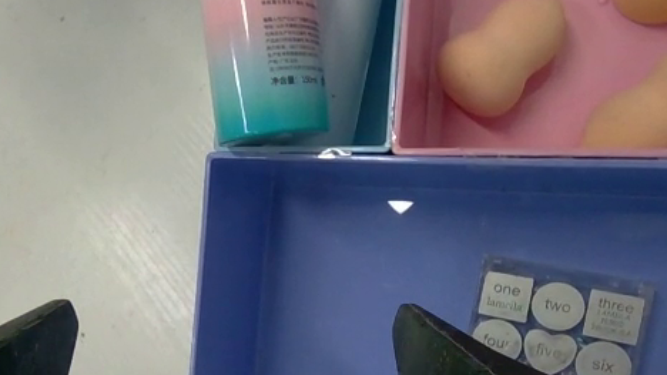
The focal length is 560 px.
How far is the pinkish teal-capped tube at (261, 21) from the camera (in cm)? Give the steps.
Real size ≈ 4.2 cm
Endpoints: (205, 28), (317, 15)
Size in the image = √((317 − 205)² + (28 − 15)²) = 113 px
Depth = focal length × real size / size in the image = 560 × 4.2 / 113 = 20.8 cm
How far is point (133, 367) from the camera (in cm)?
33.2
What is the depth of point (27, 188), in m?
0.369
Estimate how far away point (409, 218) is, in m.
0.269
